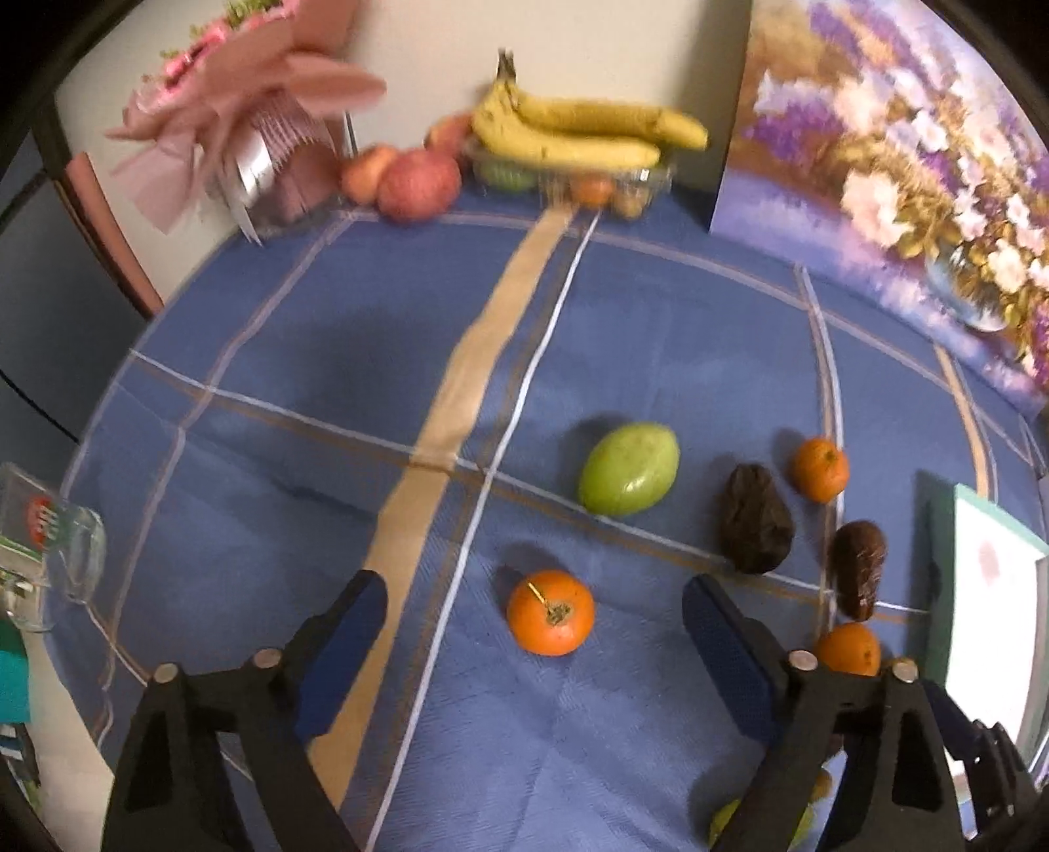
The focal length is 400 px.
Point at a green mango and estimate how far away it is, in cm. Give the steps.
Position in the image: (631, 468)
Edges: (608, 515), (654, 422)
Apparent size = √((654 − 608)² + (515 − 422)²) = 104 px
True size ≈ 4.7 cm
Depth = focal length × true size ÷ apparent size = 400 × 4.7 ÷ 104 = 18.1 cm
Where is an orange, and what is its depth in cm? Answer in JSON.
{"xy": [551, 607], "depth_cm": 14.6}
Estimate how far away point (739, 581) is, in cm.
17.4
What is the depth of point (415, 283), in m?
0.26
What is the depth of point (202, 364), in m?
0.24
